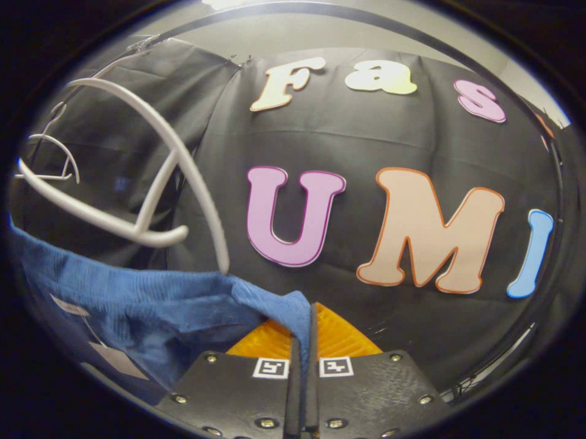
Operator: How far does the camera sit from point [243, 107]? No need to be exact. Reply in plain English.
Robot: In camera coordinates, point [243, 107] has a depth of 65 centimetres.
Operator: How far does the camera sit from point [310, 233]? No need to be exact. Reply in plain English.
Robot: In camera coordinates, point [310, 233] has a depth of 46 centimetres.
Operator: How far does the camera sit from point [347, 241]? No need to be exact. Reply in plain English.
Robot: In camera coordinates, point [347, 241] has a depth of 43 centimetres.
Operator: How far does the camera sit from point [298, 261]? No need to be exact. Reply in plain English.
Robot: In camera coordinates, point [298, 261] has a depth of 47 centimetres.
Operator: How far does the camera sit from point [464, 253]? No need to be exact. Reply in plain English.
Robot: In camera coordinates, point [464, 253] has a depth of 31 centimetres.
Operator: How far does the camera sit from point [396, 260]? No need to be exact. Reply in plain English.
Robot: In camera coordinates, point [396, 260] has a depth of 38 centimetres.
